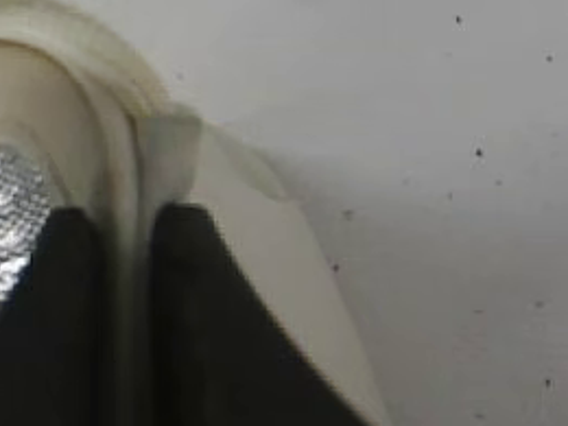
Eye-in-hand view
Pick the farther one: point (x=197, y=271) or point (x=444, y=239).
That would be point (x=444, y=239).
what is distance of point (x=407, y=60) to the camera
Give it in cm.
I'd say 23.7 cm.
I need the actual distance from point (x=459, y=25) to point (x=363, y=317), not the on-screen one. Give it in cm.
The distance is about 6.6 cm.
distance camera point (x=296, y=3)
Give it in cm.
It's roughly 24.1 cm from the lens.
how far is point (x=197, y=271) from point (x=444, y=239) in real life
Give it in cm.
~13.9 cm
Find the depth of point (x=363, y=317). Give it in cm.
Roughly 23.8 cm from the viewpoint.
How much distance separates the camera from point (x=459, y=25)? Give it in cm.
The depth is 23.5 cm.
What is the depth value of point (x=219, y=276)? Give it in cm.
Point (x=219, y=276) sits about 10.3 cm away.
